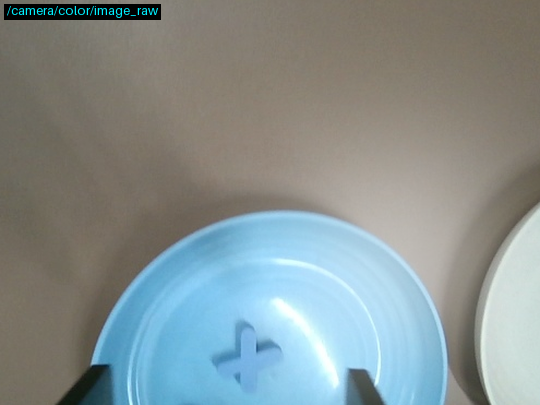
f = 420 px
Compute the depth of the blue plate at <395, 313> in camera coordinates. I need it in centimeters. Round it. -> I'd estimate 24 cm.
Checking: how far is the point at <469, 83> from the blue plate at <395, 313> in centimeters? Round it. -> Estimated: 14 cm.
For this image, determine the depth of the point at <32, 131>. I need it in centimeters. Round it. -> About 21 cm from the camera.
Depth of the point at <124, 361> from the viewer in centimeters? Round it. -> It's 21 cm away.
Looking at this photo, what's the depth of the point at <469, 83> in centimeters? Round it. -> The camera is 26 cm from the point at <469, 83>.
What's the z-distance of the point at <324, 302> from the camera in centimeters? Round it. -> Roughly 24 cm.
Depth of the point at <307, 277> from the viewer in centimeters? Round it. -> Roughly 24 cm from the viewpoint.
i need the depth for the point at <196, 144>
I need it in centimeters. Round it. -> 23 cm from the camera.
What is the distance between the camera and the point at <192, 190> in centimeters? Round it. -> 23 cm or so.
